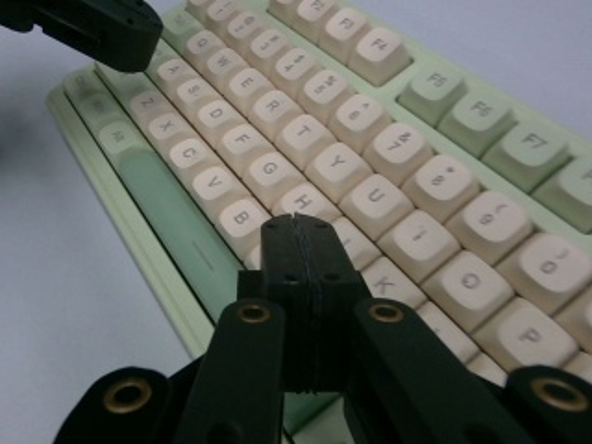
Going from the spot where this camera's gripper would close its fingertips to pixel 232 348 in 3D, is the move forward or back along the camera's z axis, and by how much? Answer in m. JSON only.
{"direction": "back", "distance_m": 0.053}

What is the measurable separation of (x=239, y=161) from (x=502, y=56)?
0.143 metres

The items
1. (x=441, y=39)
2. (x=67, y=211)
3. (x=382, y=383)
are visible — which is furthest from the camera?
(x=441, y=39)

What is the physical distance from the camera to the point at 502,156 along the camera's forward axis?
13.3cm

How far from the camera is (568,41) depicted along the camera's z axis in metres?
0.202

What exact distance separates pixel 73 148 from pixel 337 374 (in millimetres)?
158

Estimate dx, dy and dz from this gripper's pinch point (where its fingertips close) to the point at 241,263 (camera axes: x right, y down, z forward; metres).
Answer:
(-0.016, 0.007, 0.021)

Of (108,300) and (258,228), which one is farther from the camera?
(108,300)

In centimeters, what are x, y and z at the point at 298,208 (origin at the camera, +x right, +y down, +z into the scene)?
(0.1, -0.5, 13.5)

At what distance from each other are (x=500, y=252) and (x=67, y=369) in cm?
15.4

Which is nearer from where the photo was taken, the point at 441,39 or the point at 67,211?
the point at 67,211

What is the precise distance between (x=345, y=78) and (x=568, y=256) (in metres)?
0.094

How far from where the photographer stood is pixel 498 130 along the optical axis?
0.443ft

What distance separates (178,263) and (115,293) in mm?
44

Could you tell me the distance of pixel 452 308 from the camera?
11.7 centimetres

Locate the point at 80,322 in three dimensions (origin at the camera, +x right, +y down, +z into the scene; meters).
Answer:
(-0.087, 0.041, 0.154)

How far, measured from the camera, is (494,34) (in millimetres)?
211

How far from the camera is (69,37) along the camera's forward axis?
0.139 meters

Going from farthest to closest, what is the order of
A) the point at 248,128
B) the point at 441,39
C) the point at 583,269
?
the point at 441,39 → the point at 248,128 → the point at 583,269

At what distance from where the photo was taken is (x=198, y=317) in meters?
0.127

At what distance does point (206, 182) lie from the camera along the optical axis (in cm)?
14.5

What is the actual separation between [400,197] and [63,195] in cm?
15.7

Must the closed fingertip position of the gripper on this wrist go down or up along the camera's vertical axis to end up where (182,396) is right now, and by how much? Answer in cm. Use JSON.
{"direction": "down", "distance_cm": 1.9}

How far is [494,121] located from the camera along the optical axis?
135 millimetres

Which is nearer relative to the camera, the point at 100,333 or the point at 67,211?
the point at 100,333

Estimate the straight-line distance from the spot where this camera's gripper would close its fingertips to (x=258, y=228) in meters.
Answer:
0.025

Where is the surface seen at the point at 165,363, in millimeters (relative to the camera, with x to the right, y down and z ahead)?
(-48, 52, 143)
